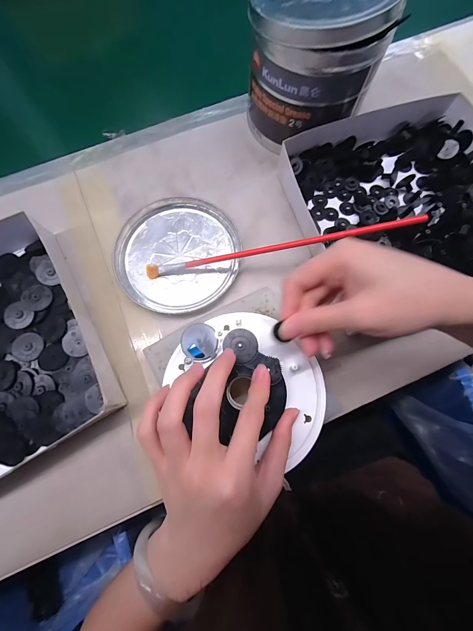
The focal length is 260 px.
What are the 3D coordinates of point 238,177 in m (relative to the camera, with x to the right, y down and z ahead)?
(0.002, -0.158, 0.295)

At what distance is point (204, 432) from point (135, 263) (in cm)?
19.7

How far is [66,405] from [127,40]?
846 mm

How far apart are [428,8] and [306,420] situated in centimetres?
226.1

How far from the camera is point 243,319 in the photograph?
0.218 m

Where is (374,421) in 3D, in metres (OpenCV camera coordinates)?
(0.249, 0.191, 0.463)

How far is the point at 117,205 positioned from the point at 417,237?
12.79 inches

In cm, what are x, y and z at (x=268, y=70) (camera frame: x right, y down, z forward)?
(3.0, -22.5, 23.5)

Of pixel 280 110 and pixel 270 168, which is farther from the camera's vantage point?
pixel 270 168

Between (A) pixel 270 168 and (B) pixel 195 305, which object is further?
(A) pixel 270 168

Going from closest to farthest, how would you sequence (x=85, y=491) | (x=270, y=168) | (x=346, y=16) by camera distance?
1. (x=346, y=16)
2. (x=85, y=491)
3. (x=270, y=168)

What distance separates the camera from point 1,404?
0.229 meters

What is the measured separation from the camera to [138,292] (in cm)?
26.2

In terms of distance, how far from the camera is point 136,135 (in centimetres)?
31.0

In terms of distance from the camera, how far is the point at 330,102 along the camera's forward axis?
0.262m

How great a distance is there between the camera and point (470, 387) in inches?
15.24

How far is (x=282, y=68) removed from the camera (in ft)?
0.747

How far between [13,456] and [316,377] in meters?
0.268

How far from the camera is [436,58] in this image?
1.115ft

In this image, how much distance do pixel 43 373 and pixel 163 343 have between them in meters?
0.117

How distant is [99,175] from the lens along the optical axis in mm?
296

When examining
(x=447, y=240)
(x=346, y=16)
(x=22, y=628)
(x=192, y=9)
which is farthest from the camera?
(x=192, y=9)

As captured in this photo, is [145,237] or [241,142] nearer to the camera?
[145,237]
